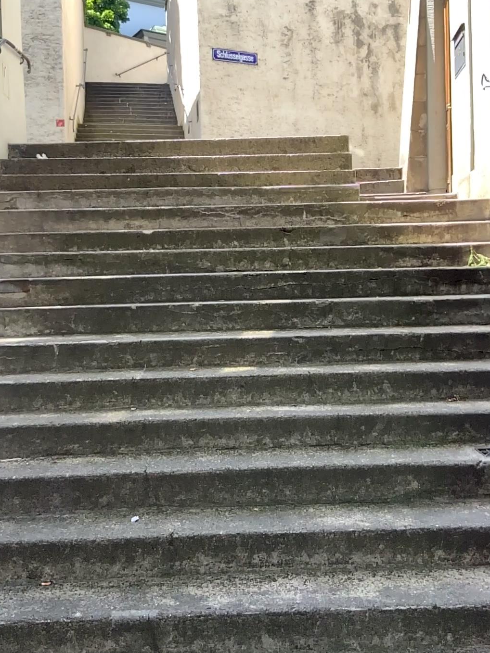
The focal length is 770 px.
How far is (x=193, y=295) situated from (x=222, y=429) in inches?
47.1

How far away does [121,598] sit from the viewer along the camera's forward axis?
2.70 meters

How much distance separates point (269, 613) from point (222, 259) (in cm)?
269

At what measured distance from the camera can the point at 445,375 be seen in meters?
3.82

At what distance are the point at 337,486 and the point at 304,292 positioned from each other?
1589mm

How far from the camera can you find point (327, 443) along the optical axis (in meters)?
3.43

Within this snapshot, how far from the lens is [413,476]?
3218 mm

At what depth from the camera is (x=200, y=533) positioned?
2.98 m

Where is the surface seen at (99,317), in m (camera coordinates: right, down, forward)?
(-0.82, -0.05, 4.37)

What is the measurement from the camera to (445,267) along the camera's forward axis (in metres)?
4.68

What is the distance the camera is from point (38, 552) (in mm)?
2947

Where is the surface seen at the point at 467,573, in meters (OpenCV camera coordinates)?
(0.80, 0.89, 2.76)

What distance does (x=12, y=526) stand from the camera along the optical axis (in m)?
3.05

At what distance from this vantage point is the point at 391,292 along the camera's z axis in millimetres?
4487

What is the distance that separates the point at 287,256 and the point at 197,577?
2.56m

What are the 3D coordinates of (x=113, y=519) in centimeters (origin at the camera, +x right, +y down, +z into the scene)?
(-52, 76, 308)
